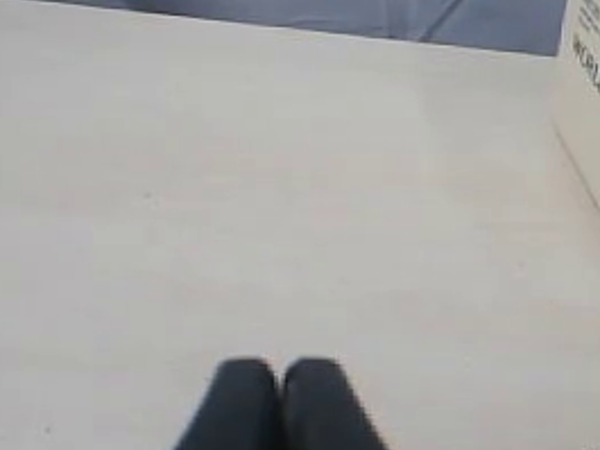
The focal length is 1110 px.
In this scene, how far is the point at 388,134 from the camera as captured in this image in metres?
0.59

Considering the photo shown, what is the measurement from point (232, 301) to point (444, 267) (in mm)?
99

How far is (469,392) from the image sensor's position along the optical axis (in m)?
0.42

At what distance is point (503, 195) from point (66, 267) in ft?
0.71

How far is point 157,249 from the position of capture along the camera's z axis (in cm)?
47.6

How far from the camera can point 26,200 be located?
497 millimetres

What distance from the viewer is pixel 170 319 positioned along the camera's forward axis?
0.44 meters

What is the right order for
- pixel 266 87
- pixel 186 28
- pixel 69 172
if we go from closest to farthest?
1. pixel 69 172
2. pixel 266 87
3. pixel 186 28

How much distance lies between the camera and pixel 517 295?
0.48 metres

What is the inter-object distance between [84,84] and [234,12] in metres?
0.30

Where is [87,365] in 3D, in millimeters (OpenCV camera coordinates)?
(-78, 51, 411)

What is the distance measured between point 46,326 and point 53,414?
47 mm

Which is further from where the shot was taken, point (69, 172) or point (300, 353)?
point (69, 172)

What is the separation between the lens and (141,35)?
0.66 meters

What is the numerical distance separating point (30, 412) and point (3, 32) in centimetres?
31.4

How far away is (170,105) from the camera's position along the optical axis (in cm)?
58.7

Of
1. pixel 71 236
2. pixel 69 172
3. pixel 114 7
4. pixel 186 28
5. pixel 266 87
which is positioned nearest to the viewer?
pixel 71 236

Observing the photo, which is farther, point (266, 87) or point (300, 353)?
point (266, 87)

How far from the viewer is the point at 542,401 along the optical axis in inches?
16.81

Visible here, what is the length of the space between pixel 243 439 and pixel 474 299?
0.39 meters

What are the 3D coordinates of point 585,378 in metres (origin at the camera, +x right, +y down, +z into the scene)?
(0.110, 0.059, 0.440)

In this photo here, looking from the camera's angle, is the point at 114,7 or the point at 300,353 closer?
the point at 300,353

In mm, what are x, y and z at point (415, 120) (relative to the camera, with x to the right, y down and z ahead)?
(63, -57, 603)
